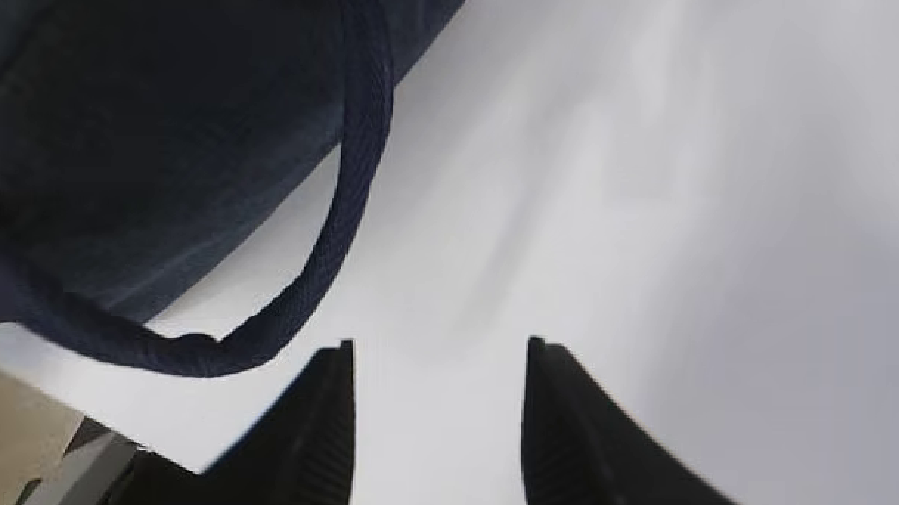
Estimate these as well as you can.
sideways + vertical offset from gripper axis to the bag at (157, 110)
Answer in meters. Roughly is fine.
Left 0.08 m; up 0.02 m.
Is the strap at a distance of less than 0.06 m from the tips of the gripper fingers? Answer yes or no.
No.
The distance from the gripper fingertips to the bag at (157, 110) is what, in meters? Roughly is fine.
0.13 m.
